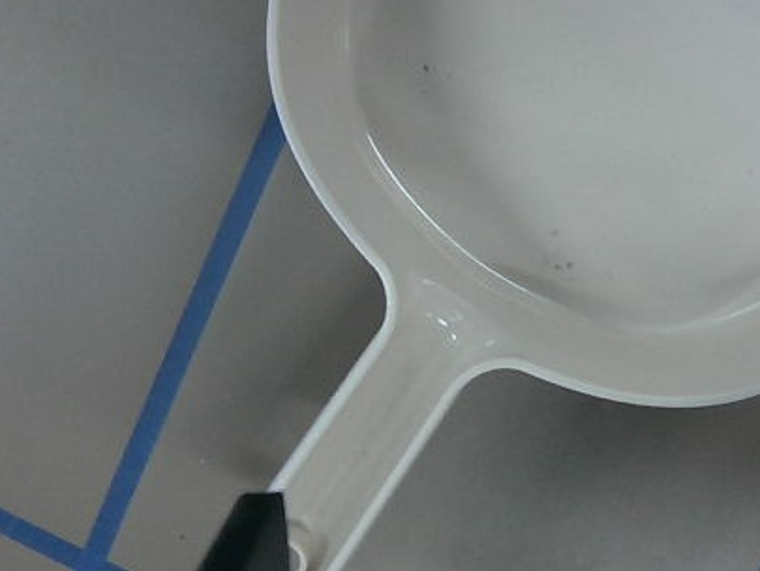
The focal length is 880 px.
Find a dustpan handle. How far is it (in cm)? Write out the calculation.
Location: (426, 350)
Edge pixels: (304, 436), (390, 497)
Apparent size = sqrt((390 - 304)^2 + (497 - 436)^2) = 105 px
True size: about 3.1 cm
Distance = focal length * true size / apparent size = 880 * 3.1 / 105 = 26.0 cm
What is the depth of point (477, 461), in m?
0.327
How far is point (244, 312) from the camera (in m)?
0.324
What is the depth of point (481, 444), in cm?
32.6
